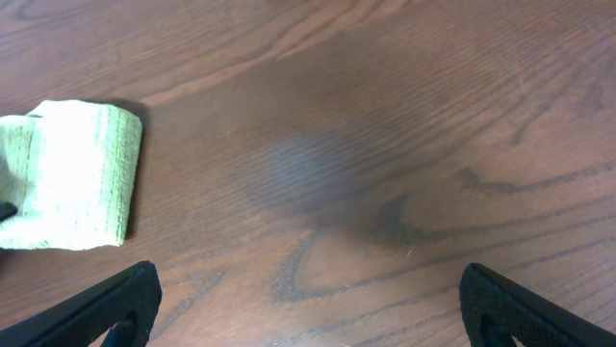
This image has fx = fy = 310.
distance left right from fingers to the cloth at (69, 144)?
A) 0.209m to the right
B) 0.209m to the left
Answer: B)
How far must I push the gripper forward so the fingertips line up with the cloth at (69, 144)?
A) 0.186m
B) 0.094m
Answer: A)
